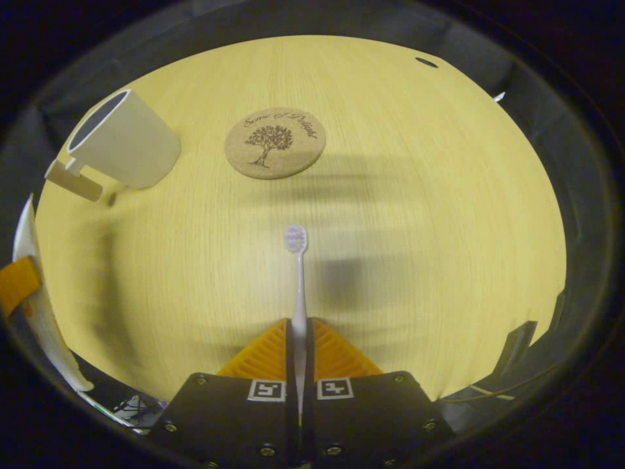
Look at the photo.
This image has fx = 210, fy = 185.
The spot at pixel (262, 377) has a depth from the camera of 73 mm.
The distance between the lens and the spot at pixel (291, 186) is 163 mm.
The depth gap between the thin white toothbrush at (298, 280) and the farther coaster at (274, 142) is 24 mm.
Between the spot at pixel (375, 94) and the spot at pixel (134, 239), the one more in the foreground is the spot at pixel (134, 239).
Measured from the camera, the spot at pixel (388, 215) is 158 mm away.
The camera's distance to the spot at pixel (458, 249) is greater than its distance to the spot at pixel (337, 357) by 59 mm.
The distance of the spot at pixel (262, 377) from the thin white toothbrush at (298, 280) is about 82 mm.
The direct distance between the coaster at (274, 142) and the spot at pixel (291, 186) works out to 54 mm.
